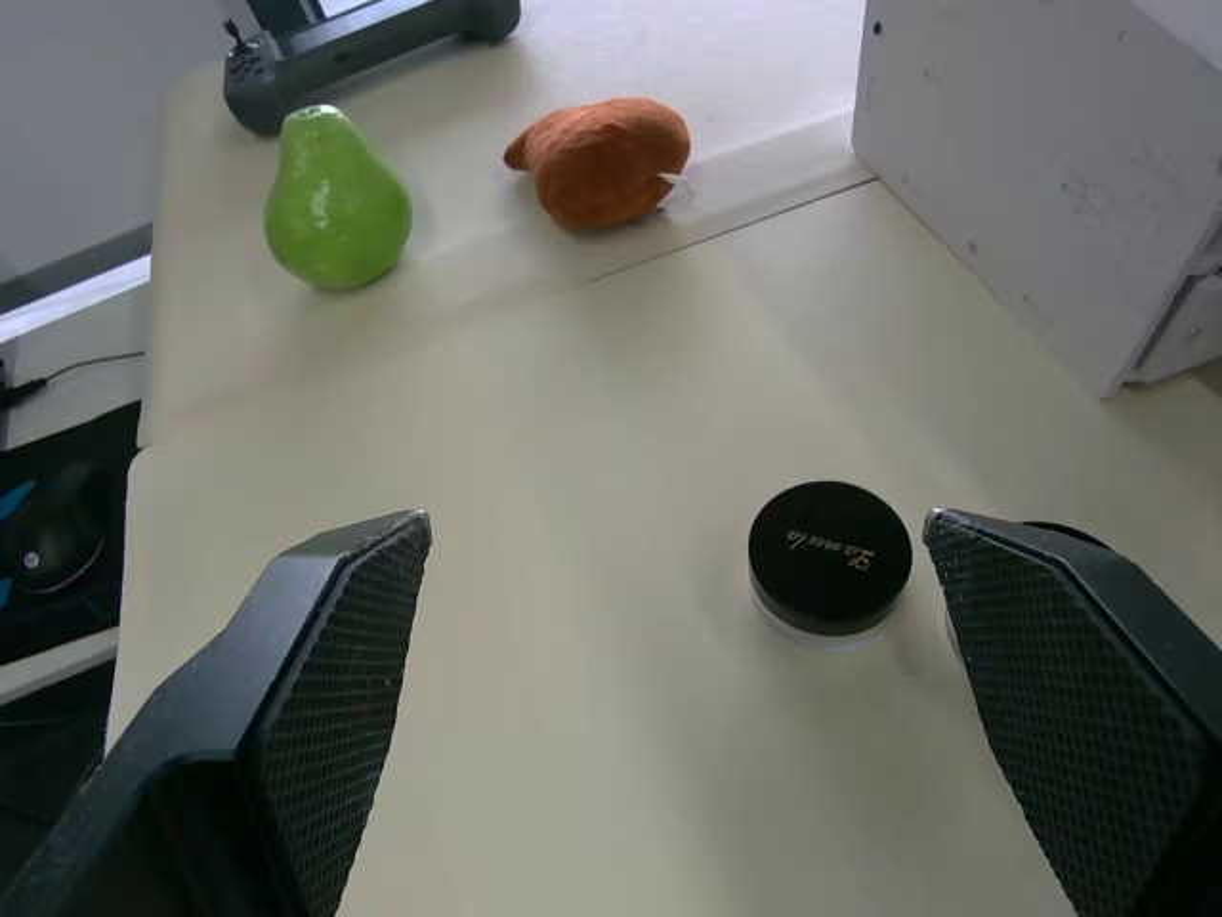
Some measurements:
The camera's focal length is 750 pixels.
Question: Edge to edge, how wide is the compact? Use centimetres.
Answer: 5.1 cm.

